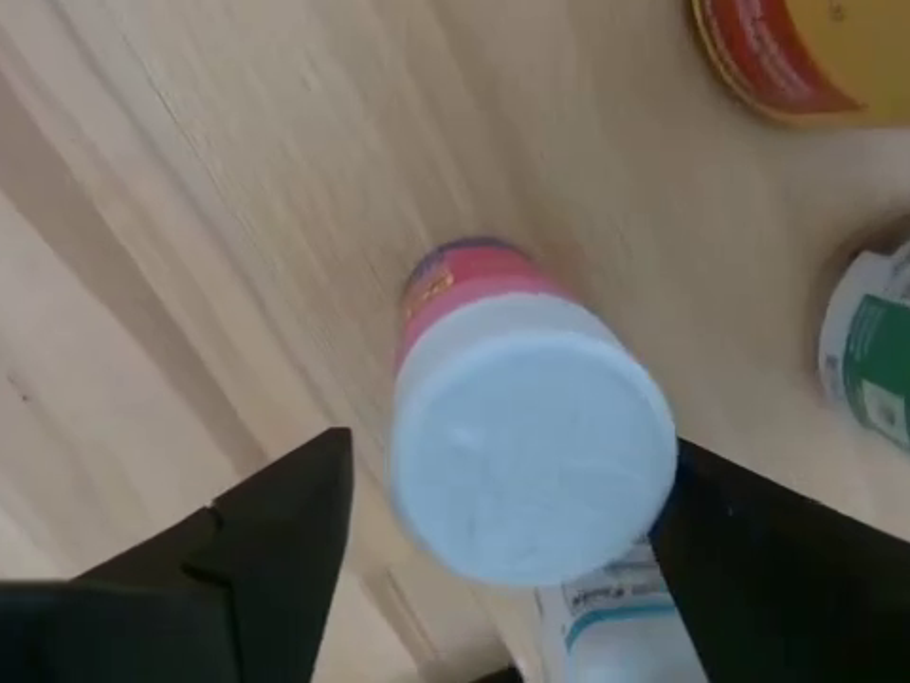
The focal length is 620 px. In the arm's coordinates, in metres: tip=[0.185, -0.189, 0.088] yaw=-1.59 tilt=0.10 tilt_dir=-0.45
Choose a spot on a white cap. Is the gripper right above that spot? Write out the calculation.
White cap: at (533, 446)
Where the gripper would land: (503, 450)
Error right in the image ≈ 0.000 m
Error up in the image ≈ 0.014 m
Image right, in the arm's axes = (cos(yaw), sin(yaw)) = (cos(-1.59), sin(-1.59)) = (-0.019, -1.000)
Image up, in the arm's axes = (-sin(yaw), cos(yaw)) = (1.000, -0.019)
Move = error right * image right + error up * image up = 0.000 * (-0.019, -1.000) + 0.014 * (1.000, -0.019) = (0.014, 0.000) m
Target = tip + move = (0.185, -0.189) + (0.014, 0.000) = (0.199, -0.189) m
Distance to move = sqrt(0.014^2 + 0.000^2) = 0.014 m
Lined up (within 0.02 m)? 0.014 < 0.02, so yes
